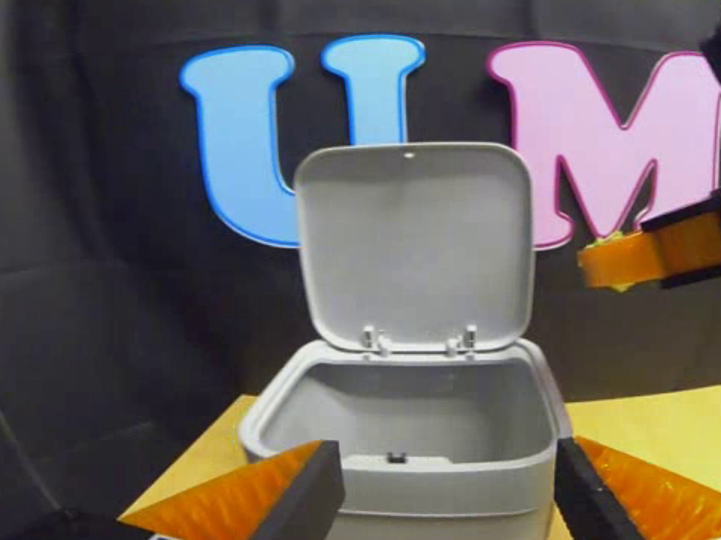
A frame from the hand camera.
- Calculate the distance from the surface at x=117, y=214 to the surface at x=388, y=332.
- 53.1 cm
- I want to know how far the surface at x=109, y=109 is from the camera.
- 63.9 cm
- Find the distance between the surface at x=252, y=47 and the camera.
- 57.3 cm
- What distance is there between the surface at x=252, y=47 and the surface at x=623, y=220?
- 57.7 cm
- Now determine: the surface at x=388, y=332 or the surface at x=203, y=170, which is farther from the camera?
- the surface at x=203, y=170
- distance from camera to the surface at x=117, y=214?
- 71.1 cm
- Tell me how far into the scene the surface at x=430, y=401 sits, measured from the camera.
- 45.0 cm
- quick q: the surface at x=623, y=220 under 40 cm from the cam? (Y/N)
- N
